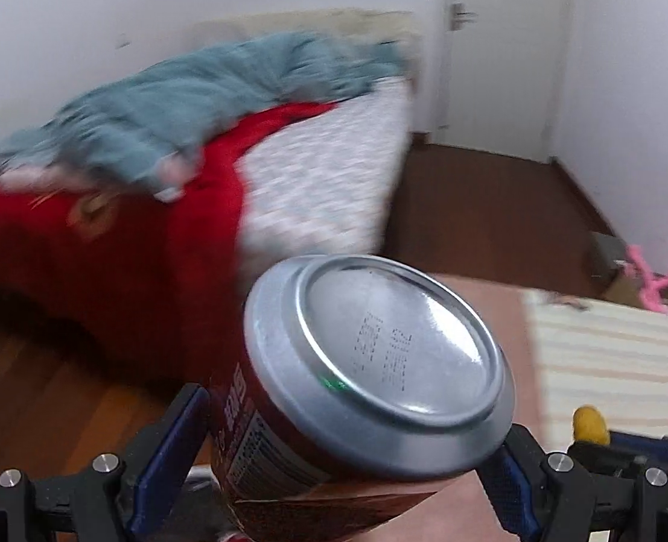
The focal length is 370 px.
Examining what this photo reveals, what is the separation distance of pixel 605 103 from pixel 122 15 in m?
2.670

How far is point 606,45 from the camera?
51.47 inches

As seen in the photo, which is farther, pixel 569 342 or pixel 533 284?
pixel 533 284

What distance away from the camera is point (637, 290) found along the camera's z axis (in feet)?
3.046

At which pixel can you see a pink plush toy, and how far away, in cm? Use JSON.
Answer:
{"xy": [648, 281], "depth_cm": 93.2}

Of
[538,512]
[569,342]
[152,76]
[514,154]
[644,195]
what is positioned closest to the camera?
[538,512]

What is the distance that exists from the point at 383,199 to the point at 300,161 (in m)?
0.238

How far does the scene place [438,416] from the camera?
0.222 ft

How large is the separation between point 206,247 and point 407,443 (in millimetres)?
581

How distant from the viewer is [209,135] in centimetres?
90.5

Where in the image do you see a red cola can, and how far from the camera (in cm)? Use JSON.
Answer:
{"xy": [359, 408], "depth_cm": 6.5}

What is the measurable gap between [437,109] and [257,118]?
159.2 centimetres

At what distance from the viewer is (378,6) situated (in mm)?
1870

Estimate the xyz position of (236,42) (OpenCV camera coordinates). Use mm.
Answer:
(-373, -884, 1196)

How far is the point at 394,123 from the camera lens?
1.208 meters

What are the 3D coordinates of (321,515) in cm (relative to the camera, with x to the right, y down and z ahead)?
(-0.3, 6.3, 8.0)

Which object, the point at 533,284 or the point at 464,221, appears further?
the point at 464,221

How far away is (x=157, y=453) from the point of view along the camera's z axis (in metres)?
0.075

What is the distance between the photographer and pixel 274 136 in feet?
3.373
